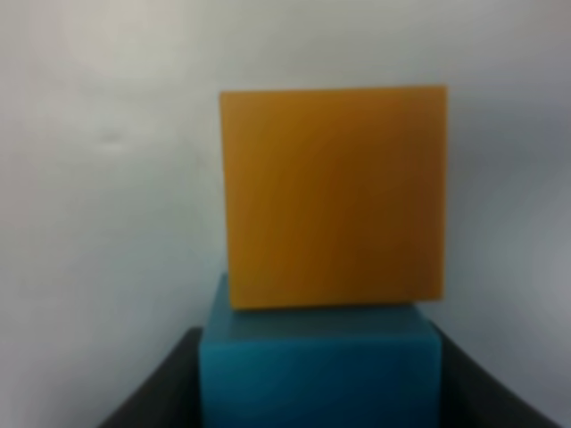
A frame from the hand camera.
If I'm looking through this camera, how far away is the point at (114, 38)? Give it in inches.
4.8
What's the camera's distance to the point at (258, 115)? Give it in inches.
3.8
Check the photo: how much farther is the point at (89, 70) than the point at (294, 405)? Give it in inches.
1.0
